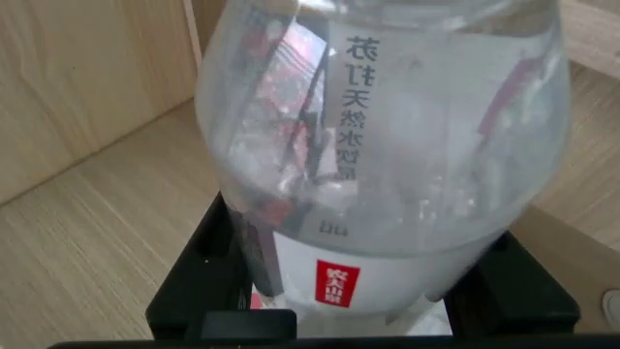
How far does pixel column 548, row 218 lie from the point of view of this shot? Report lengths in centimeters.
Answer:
Approximately 32.1cm.
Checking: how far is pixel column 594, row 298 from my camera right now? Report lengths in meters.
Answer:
It's roughly 0.276m from the lens.
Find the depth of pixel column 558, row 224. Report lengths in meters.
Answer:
Somewhere near 0.317m.
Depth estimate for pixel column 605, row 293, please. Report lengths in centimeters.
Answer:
27.8cm.
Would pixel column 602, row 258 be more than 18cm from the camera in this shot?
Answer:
Yes
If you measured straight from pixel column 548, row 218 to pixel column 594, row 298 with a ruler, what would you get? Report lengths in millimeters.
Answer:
About 79mm, straight-line.
